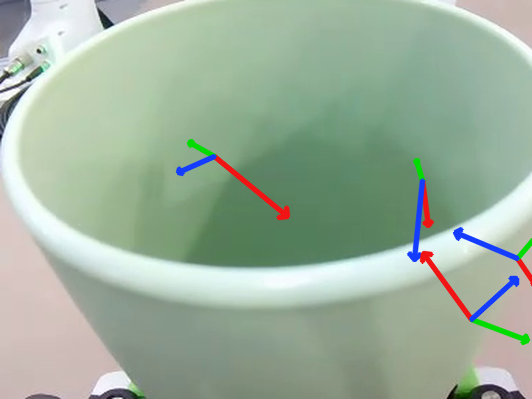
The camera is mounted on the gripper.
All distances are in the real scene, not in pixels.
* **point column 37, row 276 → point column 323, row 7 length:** 23.0 centimeters
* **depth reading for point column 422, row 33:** 10.1 centimeters
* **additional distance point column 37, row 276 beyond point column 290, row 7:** 15.4 centimeters
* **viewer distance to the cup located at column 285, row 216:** 14.2 centimeters
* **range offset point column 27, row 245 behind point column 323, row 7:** 17.6 centimeters
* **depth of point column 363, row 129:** 12.2 centimeters
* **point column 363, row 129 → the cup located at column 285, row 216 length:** 3.6 centimeters
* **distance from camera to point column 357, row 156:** 12.7 centimeters
